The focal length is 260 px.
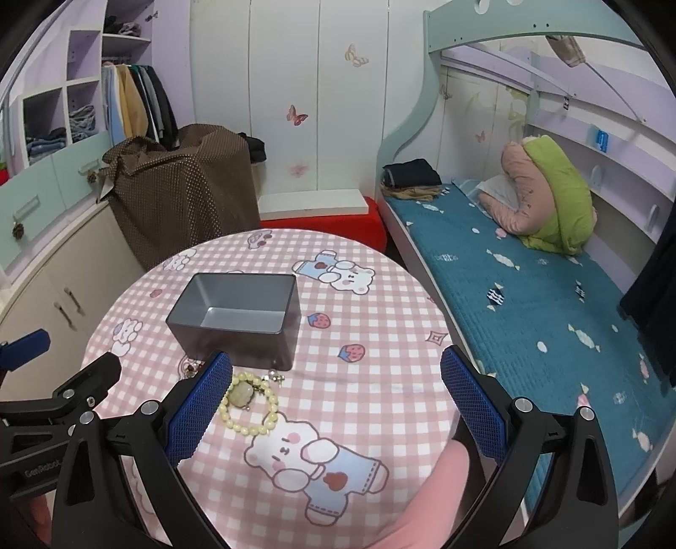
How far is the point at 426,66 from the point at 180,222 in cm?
158.1

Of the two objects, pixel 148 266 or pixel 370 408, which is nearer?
pixel 370 408

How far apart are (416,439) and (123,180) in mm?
1180

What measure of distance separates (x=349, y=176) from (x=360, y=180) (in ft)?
0.258

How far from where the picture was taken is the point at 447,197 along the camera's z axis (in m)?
1.436

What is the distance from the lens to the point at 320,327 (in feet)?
1.108

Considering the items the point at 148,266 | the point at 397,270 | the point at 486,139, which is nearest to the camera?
the point at 397,270

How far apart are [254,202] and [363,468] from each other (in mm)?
1265

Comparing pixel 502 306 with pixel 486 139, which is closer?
pixel 502 306

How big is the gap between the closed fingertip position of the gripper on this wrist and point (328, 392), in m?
0.160

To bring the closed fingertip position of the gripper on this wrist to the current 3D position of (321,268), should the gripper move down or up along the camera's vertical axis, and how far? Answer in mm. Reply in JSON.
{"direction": "up", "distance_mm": 57}

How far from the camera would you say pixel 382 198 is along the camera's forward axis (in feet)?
5.010

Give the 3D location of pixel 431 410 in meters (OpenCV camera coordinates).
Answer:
(0.104, 0.138, 0.240)

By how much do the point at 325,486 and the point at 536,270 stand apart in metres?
1.175

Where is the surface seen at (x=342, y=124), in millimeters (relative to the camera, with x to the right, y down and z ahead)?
(52, -933, 1361)

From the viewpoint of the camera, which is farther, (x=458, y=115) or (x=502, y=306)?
(x=458, y=115)

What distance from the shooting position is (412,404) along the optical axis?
0.812ft

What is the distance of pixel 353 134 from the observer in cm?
141.0

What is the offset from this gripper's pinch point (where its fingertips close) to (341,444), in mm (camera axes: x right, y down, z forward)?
(7, 122, 89)

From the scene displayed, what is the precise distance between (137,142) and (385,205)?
1384mm

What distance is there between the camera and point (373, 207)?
5.082ft

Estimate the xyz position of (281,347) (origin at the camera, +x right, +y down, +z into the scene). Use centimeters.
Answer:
(-5.4, 6.9, 26.0)

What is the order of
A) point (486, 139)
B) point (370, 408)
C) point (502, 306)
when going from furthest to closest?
point (486, 139) → point (502, 306) → point (370, 408)

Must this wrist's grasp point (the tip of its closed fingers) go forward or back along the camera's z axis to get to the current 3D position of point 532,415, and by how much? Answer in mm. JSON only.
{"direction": "back", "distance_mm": 74}

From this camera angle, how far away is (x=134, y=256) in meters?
0.941

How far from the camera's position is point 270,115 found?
1.285m

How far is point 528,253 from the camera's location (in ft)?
3.294
